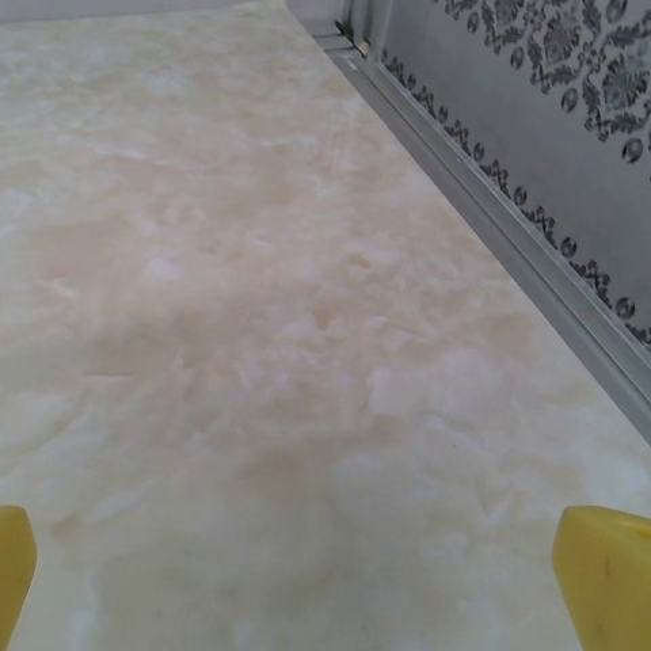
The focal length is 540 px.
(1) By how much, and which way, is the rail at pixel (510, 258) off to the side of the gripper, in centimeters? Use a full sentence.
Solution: The arm's lateral step to align the jaws with the rail at pixel (510, 258) is 13.5 centimeters to the right.
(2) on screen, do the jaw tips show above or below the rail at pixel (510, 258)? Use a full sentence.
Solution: In the frame, the jaw tips are below the rail at pixel (510, 258).
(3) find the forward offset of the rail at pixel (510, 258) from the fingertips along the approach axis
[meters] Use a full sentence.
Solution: The forward distance from the fingertips along the approach axis to the rail at pixel (510, 258) is 0.248 meters.
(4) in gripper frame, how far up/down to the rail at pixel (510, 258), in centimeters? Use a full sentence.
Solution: The TCP, moving up or down in the gripper frame to center on the rail at pixel (510, 258), needs to go 3.0 centimeters down.
